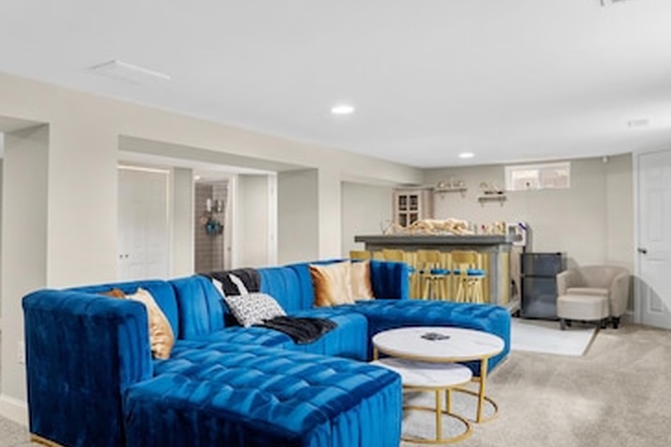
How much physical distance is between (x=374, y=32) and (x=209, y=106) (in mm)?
1804

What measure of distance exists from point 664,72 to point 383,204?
6.61 metres

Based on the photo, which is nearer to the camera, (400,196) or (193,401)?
(193,401)

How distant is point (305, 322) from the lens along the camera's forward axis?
13.4 ft

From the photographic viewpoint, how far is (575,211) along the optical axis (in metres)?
8.62

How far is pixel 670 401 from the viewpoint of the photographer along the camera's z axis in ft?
14.2

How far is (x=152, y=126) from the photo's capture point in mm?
4195

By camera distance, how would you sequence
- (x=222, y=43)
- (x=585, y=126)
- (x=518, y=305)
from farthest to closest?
(x=518, y=305), (x=585, y=126), (x=222, y=43)

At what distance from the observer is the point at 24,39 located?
8.69 ft

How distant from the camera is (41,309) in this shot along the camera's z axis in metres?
2.93

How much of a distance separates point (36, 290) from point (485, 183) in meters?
7.41

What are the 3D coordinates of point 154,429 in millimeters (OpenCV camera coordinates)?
(-843, 954, 2502)

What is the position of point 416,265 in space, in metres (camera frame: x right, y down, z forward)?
(0.88, 0.47, 6.68)

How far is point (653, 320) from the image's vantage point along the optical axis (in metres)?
7.61

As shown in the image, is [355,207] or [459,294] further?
[355,207]

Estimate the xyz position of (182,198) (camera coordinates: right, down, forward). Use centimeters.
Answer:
(-234, -38, 823)

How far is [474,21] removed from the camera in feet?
9.22

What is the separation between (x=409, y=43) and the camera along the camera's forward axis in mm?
3088

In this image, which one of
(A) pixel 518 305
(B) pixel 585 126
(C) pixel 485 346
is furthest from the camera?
(A) pixel 518 305

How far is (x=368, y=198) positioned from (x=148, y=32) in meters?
7.63

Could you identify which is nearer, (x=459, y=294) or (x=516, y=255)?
(x=459, y=294)

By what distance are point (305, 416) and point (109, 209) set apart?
7.47ft

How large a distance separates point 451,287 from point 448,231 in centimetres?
100
